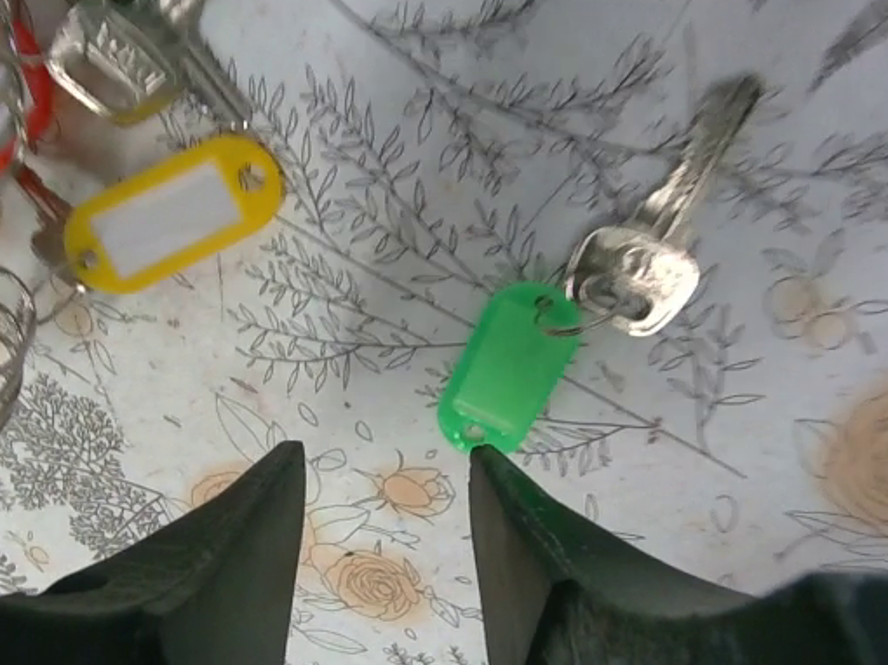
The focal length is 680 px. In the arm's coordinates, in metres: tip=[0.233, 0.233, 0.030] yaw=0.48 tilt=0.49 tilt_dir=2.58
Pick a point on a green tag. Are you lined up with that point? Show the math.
Green tag: pixel (509, 364)
Going straight down, the gripper lands at: (412, 405)
Offset right in the image ≈ 0.023 m
Offset up in the image ≈ 0.016 m
Image right, in the arm's axes = (cos(yaw), sin(yaw)) = (cos(0.48), sin(0.48)) = (0.887, 0.462)
Image up, in the arm's axes = (-sin(yaw), cos(yaw)) = (-0.462, 0.887)
Move = offset right × image right + offset up × image up = 0.023 × (0.887, 0.462) + 0.016 × (-0.462, 0.887) = (0.013, 0.025) m
Target = tip + move = (0.233, 0.233) + (0.013, 0.025) = (0.246, 0.258) m
Length of the move = √(0.013² + 0.025²) = 0.028 m
Lined up (within 0.02 m)? 0.028 ≥ 0.02, so no
